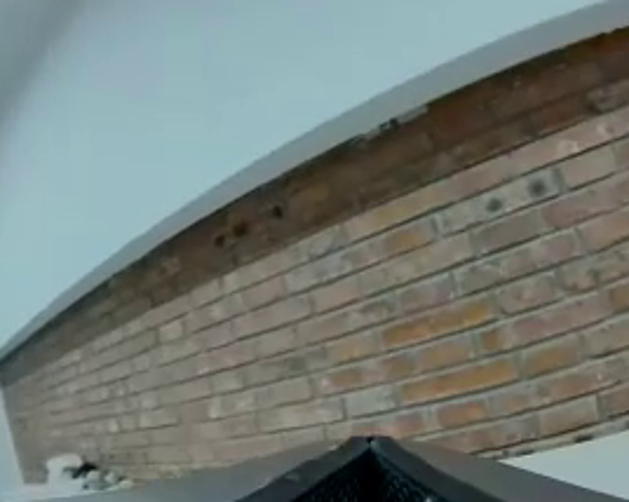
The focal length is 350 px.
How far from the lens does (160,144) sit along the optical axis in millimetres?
877

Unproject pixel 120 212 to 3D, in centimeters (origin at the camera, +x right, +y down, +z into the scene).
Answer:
(-53.6, -10.9, 94.4)

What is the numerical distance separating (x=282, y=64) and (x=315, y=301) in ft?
1.661

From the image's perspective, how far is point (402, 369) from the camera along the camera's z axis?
0.656 metres

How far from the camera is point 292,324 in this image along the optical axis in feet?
2.607

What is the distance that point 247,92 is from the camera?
0.740m

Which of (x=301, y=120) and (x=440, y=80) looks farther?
(x=301, y=120)

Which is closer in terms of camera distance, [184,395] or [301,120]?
[301,120]

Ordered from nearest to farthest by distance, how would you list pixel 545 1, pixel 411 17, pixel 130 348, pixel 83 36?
pixel 545 1
pixel 411 17
pixel 130 348
pixel 83 36

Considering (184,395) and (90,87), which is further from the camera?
(90,87)

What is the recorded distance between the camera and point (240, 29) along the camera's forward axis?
0.777m

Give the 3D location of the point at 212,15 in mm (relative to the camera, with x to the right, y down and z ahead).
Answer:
(-280, -612, 840)

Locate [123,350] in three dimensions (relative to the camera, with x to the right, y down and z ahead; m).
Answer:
(-0.656, 0.328, 1.132)

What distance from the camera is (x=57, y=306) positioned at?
123.0 centimetres

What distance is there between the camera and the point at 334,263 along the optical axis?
754mm

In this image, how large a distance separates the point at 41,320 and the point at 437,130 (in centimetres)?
162.7

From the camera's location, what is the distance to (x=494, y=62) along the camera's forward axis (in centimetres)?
53.6

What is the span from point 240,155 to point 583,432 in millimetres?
852

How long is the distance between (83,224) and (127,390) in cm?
56.1

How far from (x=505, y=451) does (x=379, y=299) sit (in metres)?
0.386

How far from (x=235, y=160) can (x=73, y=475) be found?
4.423 feet

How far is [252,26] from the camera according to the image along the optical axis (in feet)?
2.490

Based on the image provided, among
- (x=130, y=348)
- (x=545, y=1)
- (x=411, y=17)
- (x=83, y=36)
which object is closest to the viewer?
(x=545, y=1)
